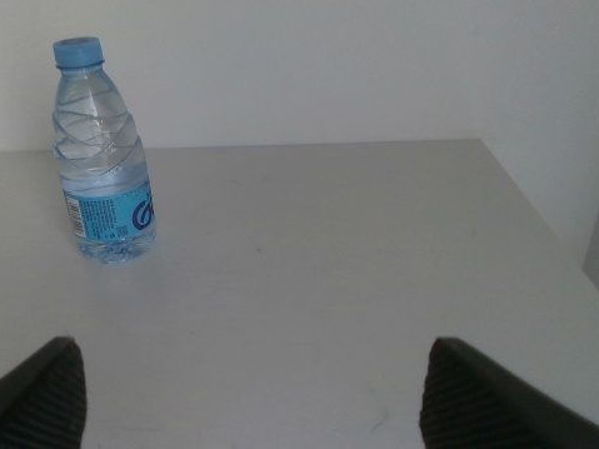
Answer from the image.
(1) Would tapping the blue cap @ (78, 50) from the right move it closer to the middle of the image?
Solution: No.
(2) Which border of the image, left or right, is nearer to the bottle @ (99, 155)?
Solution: Left.
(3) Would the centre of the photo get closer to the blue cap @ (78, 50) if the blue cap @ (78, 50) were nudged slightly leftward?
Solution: No.
